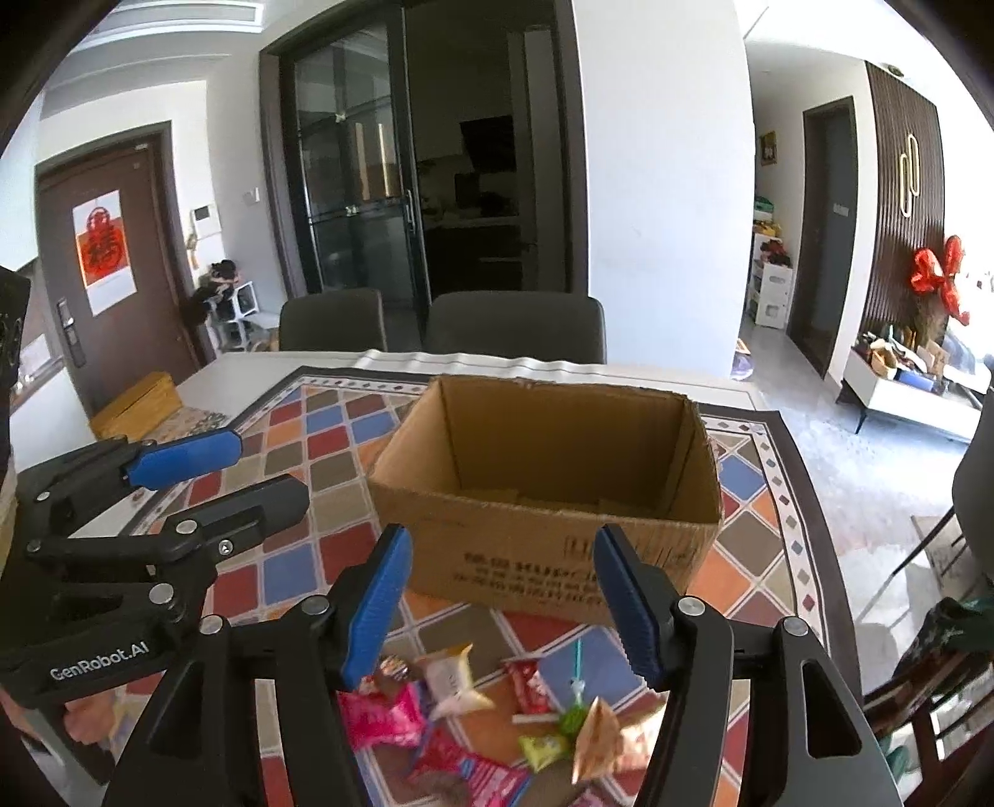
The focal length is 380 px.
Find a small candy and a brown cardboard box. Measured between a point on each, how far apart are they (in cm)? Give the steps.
Small candy: pixel (547, 749), depth ≈ 19.2 cm
Brown cardboard box: pixel (502, 477), depth ≈ 40.8 cm
Offset across the image ≈ 17.0 cm
Depth offset = 40.8 - 19.2 = 21.6 cm
Total distance = √(offset across the image² + depth offset²) = √(17.0² + 21.6²) = 27.5 cm
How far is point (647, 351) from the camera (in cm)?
140.2
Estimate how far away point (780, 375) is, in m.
2.12
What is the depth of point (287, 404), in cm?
65.4
